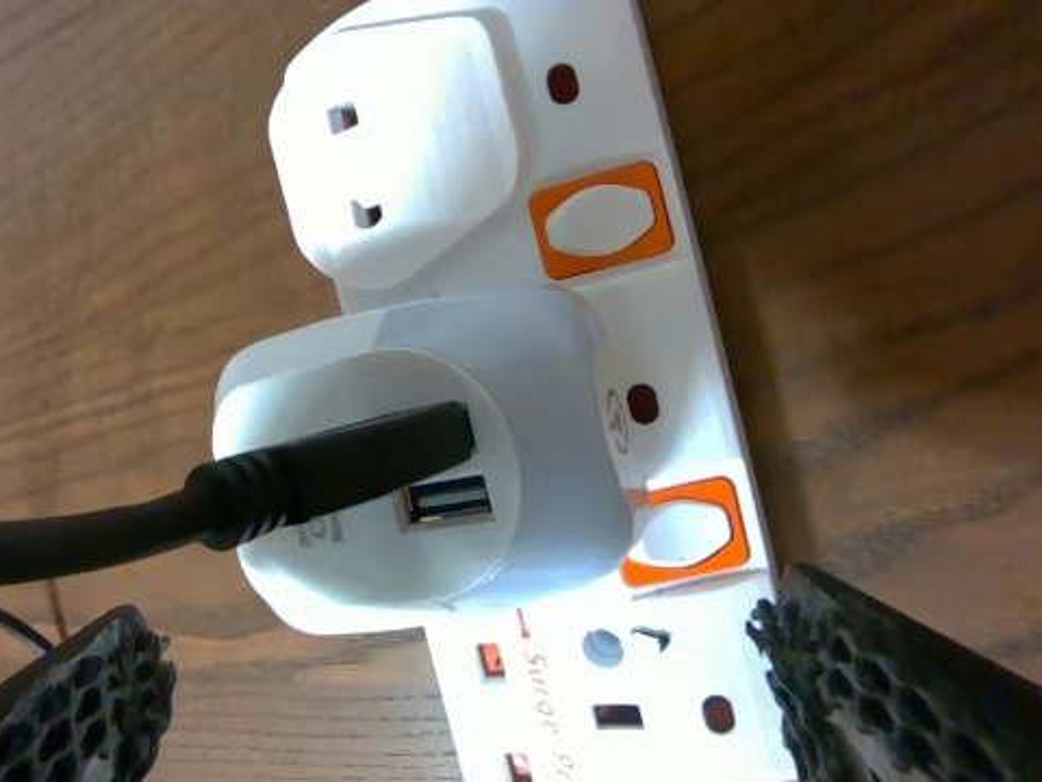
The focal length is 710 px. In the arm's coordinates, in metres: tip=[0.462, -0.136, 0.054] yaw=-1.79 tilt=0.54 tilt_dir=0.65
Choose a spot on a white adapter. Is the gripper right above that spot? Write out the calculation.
White adapter: pixel (511, 531)
Spot straight below the gripper: (456, 627)
Offset right in the picture: about 0.009 m
Offset up in the picture: about 0.016 m
Picture right, in the arm's axes = (cos(yaw), sin(yaw)) = (cos(-1.79), sin(-1.79)) = (-0.217, -0.976)
Picture up, in the arm's axes = (-sin(yaw), cos(yaw)) = (0.976, -0.217)
Move = offset right * picture right + offset up * picture up = 0.009 * (-0.217, -0.976) + 0.016 * (0.976, -0.217) = (0.014, -0.012) m
Goal = tip + move = (0.462, -0.136) + (0.014, -0.012) = (0.476, -0.148) m
Distance to move = sqrt(0.014^2 + (-0.012)^2) = 0.018 m
Lined up (within 0.02 m)? 0.018 < 0.02, so yes
